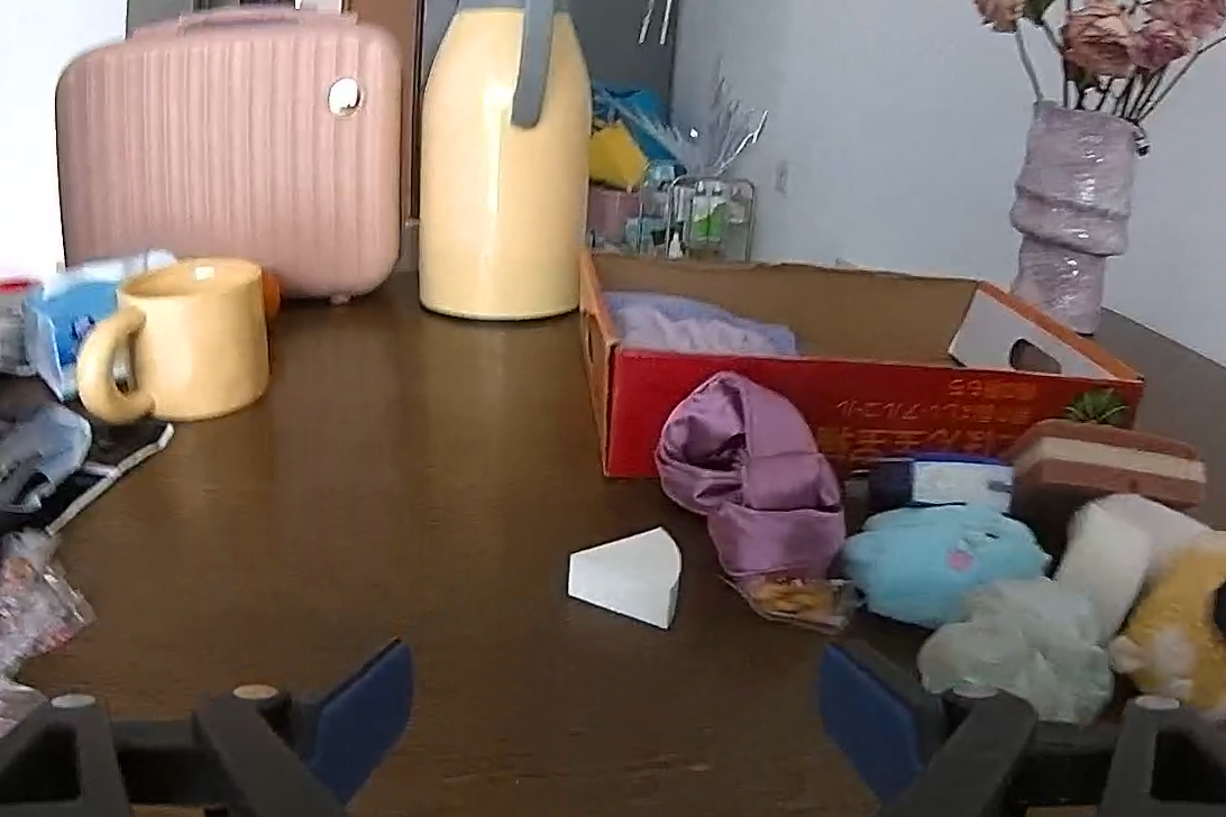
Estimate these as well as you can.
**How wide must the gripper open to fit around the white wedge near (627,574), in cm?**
~4.2 centimeters

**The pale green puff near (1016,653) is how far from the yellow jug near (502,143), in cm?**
~51.3 centimeters

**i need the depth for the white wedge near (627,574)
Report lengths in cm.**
~32.1 centimeters

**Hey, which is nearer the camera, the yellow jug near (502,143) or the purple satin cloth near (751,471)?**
the purple satin cloth

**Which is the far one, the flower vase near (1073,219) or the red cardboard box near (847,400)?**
the flower vase

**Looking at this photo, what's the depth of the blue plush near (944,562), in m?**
~0.313 meters

